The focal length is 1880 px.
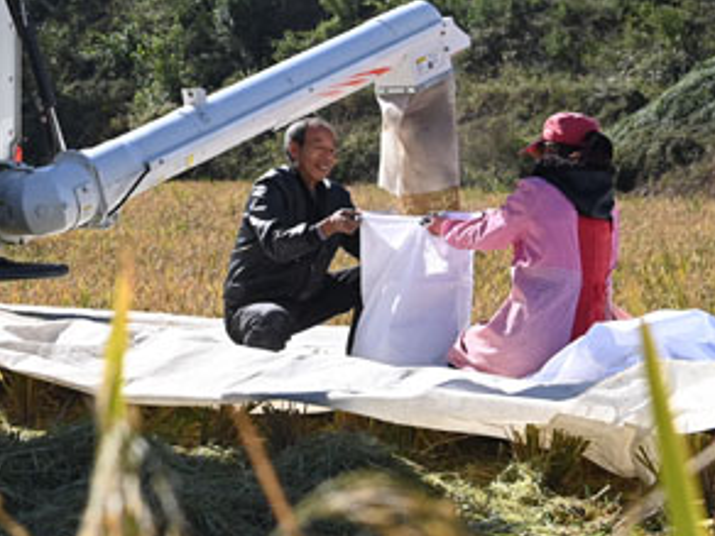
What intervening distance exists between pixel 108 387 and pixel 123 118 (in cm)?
4117

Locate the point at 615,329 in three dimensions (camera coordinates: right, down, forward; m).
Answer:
(0.89, 0.21, 6.76)

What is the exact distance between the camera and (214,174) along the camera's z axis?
32981 mm

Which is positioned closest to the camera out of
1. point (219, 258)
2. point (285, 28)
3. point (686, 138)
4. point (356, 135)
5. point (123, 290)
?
point (123, 290)

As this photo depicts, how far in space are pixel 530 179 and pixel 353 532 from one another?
2.00 m

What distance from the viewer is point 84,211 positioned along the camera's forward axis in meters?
8.08

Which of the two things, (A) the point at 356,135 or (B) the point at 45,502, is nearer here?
(B) the point at 45,502

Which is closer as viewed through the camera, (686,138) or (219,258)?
(219,258)

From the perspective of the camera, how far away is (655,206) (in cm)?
2160

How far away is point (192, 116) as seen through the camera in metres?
8.59

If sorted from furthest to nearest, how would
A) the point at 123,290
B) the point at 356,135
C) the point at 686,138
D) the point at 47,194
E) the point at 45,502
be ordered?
the point at 356,135
the point at 686,138
the point at 47,194
the point at 45,502
the point at 123,290

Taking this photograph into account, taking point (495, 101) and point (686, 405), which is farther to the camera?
point (495, 101)

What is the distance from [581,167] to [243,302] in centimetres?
163

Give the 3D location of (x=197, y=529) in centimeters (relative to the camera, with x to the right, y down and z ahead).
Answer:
(-49, 80, 573)

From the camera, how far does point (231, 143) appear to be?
29.0 ft

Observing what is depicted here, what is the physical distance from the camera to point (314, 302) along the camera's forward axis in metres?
8.06

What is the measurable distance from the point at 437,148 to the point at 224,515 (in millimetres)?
3167

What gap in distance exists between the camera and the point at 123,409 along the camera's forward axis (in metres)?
1.51

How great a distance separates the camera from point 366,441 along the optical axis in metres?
6.56

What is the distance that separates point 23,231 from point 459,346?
196 cm

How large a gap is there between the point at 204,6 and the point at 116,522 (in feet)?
143

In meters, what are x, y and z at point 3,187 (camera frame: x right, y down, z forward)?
(-1.51, -0.35, 7.97)

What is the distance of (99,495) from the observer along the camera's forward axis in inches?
53.1
